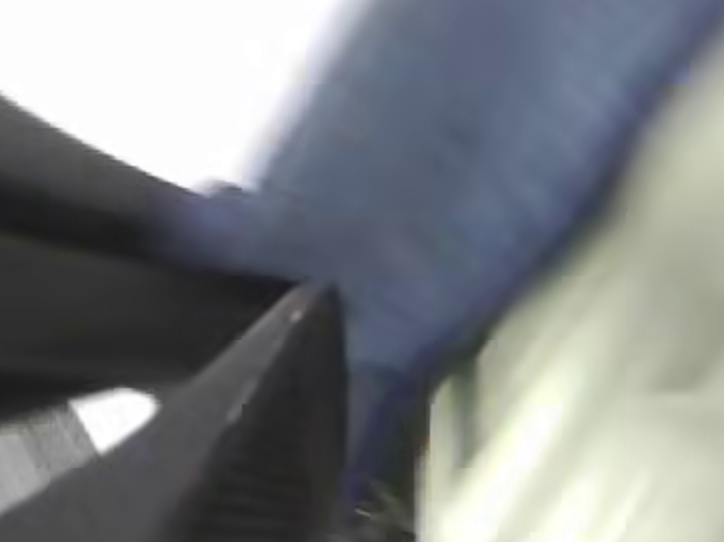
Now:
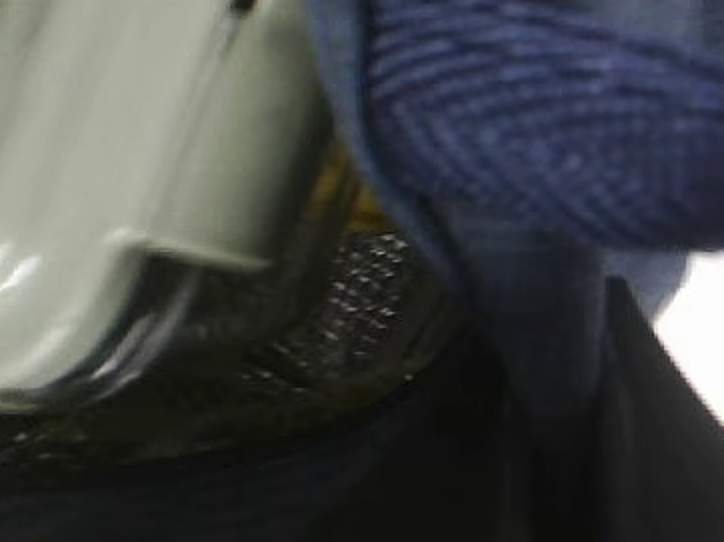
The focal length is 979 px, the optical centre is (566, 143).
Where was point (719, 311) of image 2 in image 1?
out of view
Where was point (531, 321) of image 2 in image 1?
on the gripper
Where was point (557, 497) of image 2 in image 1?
on the gripper
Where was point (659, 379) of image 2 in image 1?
on the gripper
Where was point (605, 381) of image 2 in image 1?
on the gripper
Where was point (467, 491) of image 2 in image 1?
on the gripper
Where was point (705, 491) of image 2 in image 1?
on the gripper
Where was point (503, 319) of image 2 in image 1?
on the gripper
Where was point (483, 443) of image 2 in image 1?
on the gripper
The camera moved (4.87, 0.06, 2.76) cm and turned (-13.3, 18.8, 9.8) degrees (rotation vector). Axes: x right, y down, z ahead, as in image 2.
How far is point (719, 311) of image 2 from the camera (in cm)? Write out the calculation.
Same point in image 1: out of view, so can't triangulate
Estimated depth ~ 27.5 cm
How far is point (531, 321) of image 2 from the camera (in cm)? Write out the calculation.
Same point in image 1: it moves with the camera, so can't triangulate
Estimated depth ~ 10.2 cm
